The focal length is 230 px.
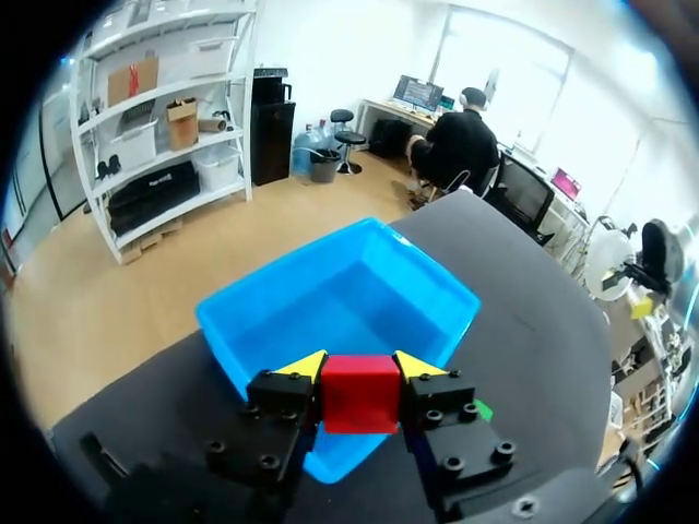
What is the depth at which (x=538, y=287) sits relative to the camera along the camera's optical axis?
39.1 centimetres

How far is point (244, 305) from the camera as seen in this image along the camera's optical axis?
0.605 feet

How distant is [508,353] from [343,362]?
0.289 m

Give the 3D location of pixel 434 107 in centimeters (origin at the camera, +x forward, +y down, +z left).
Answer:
(214.2, -189.3, -87.9)

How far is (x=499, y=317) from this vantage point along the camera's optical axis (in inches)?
12.18

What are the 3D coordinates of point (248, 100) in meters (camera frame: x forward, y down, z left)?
(1.013, -1.021, 0.683)

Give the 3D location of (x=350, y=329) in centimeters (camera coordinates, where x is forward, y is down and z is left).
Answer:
(24.7, 6.8, 1.1)

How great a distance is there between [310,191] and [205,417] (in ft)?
5.805

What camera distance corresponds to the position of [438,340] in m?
0.256

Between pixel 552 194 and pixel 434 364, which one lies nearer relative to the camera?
pixel 434 364

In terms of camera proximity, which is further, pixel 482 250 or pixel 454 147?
pixel 454 147

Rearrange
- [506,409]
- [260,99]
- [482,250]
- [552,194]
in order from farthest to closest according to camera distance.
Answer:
[260,99] > [552,194] > [482,250] > [506,409]

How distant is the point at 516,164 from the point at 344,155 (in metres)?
1.523

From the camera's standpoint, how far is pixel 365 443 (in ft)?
0.382

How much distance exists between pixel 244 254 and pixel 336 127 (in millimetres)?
1592

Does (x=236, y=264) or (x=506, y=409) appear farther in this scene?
(x=236, y=264)

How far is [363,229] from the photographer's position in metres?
0.269

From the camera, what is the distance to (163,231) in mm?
1077

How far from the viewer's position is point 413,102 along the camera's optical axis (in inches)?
85.74

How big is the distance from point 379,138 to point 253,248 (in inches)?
78.53

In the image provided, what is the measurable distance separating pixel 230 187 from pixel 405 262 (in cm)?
153.9

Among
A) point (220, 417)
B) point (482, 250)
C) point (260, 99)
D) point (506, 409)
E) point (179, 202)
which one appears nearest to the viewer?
point (220, 417)

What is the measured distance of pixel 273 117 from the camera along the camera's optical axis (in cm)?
133.6
